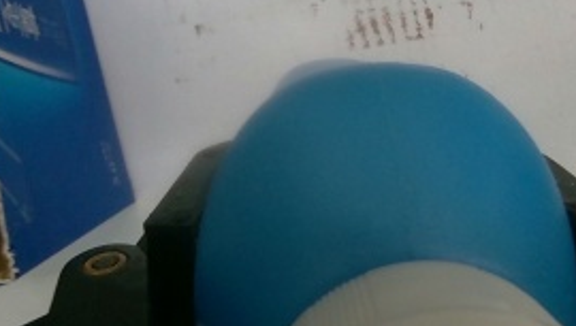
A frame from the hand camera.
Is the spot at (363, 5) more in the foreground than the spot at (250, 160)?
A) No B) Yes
A
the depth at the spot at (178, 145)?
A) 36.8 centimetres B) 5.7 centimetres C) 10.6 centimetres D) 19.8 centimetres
A
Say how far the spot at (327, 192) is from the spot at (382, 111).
1.8 centimetres
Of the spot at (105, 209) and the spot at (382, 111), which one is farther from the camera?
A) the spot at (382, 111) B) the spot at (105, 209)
B
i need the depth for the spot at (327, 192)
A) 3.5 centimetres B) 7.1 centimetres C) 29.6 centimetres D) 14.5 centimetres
B
